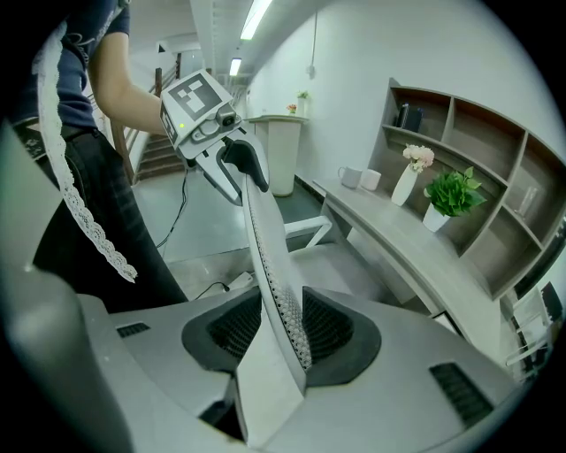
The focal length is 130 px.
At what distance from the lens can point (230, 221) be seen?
1008 millimetres

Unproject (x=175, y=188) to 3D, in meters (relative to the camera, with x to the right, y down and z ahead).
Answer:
(-1.420, -0.481, 1.450)

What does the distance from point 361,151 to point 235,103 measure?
17.897 feet

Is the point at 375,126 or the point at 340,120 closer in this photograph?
the point at 375,126

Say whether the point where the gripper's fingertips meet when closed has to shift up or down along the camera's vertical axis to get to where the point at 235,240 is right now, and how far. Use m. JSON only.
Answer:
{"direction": "down", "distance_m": 0.052}

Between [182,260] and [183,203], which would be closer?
[182,260]

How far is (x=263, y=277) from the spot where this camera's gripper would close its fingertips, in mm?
13

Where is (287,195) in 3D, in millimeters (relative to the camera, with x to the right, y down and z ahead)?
(48, -309, 1383)

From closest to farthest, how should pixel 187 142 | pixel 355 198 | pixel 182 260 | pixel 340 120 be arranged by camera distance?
pixel 187 142 → pixel 355 198 → pixel 182 260 → pixel 340 120

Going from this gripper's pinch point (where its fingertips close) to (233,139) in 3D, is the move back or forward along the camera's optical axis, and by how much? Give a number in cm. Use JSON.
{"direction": "forward", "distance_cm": 7.7}

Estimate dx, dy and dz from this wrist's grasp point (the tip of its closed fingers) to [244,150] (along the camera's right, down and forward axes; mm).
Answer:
(-59, -179, 100)

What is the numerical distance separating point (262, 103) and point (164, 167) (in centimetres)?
245.5

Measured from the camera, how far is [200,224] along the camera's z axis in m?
0.957

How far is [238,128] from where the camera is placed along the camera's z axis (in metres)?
0.185

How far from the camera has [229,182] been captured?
180mm

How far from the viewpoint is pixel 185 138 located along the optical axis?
0.458 feet

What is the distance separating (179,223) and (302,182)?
1.351 metres

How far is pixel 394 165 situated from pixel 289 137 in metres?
0.843

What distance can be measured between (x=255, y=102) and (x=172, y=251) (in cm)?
356.8

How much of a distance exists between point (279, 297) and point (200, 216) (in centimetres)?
117.5

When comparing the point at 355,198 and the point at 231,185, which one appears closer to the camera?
the point at 231,185

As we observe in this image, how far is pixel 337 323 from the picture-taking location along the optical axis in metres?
0.065

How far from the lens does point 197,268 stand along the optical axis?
75.6 cm

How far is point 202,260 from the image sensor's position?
74.0 centimetres

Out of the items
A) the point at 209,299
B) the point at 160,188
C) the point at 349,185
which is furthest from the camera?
the point at 160,188

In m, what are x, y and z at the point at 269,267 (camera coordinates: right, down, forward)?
(-0.012, 0.038, 0.115)

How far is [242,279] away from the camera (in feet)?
2.978
